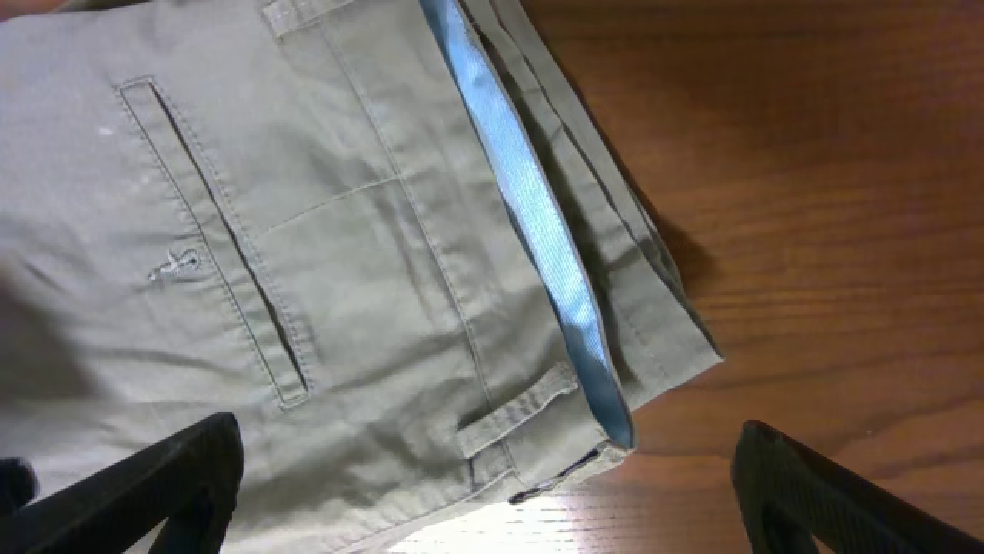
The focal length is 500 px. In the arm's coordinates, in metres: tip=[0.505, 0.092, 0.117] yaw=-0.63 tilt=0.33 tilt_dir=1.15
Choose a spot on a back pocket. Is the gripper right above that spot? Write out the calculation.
Back pocket: pixel (159, 117)
Going straight down, the gripper lands at: (507, 332)
Gap right in the image ~ -0.152 m
Gap up in the image ~ 0.090 m
Image right, in the arm's axes = (cos(yaw), sin(yaw)) = (cos(-0.63), sin(-0.63)) = (0.808, -0.589)
Image up, in the arm's axes = (-sin(yaw), cos(yaw)) = (0.589, 0.808)
Move = gap right * image right + gap up * image up = -0.152 * (0.808, -0.589) + 0.090 * (0.589, 0.808) = (-0.070, 0.162) m
New position = tip + move = (0.505, 0.092) + (-0.070, 0.162) = (0.435, 0.254) m
Distance to move = sqrt((-0.070)**2 + 0.162**2) = 0.176 m
Lined up (within 0.02 m)? 0.176 >= 0.02, so no
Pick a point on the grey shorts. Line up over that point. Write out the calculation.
Grey shorts: pixel (332, 248)
Going straight down, the gripper lands at: (507, 332)
Gap right in the image ~ -0.076 m
Gap up in the image ~ 0.033 m
Image right, in the arm's axes = (cos(yaw), sin(yaw)) = (cos(-0.63), sin(-0.63)) = (0.808, -0.589)
Image up, in the arm's axes = (-sin(yaw), cos(yaw)) = (0.589, 0.808)
Move = gap right * image right + gap up * image up = -0.076 * (0.808, -0.589) + 0.033 * (0.589, 0.808) = (-0.042, 0.071) m
New position = tip + move = (0.505, 0.092) + (-0.042, 0.071) = (0.463, 0.163) m
Distance to move = sqrt((-0.042)**2 + 0.071**2) = 0.082 m
Lined up already (within 0.02 m)? 0.082 >= 0.02, so no
